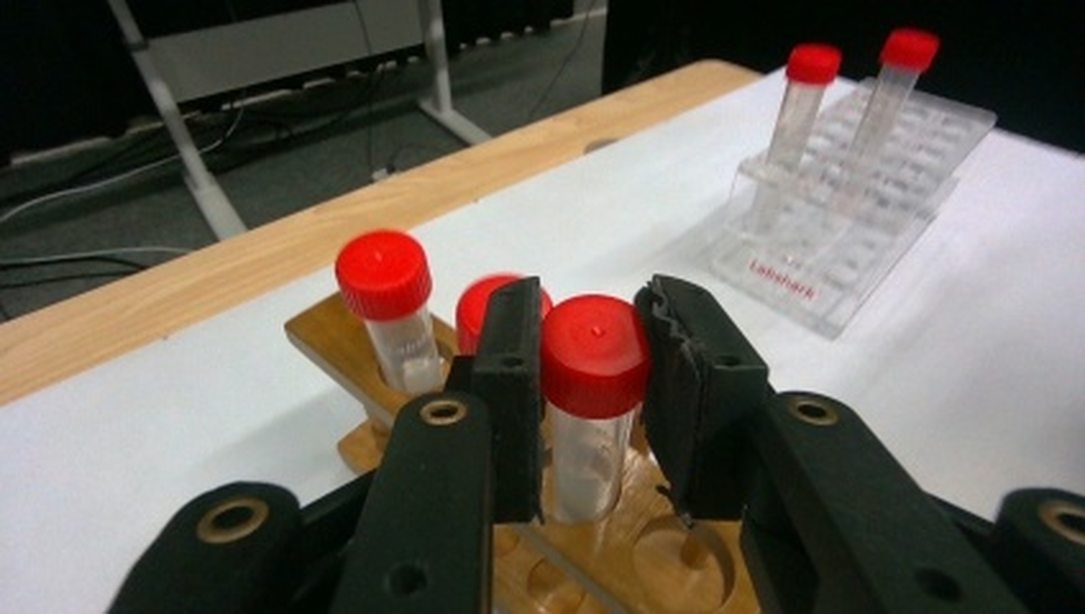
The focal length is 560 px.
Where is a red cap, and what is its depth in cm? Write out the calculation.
Position in the image: (592, 333)
Edge pixels: (594, 295), (594, 418)
Span in pixels = 418 - 295 = 123 px
True span ≈ 2.0 cm
Depth = focal length · true span / span in pixels = 560 · 2.0 / 123 = 9.1 cm
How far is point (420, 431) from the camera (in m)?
0.066
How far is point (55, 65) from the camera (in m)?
1.539
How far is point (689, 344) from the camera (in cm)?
7.7
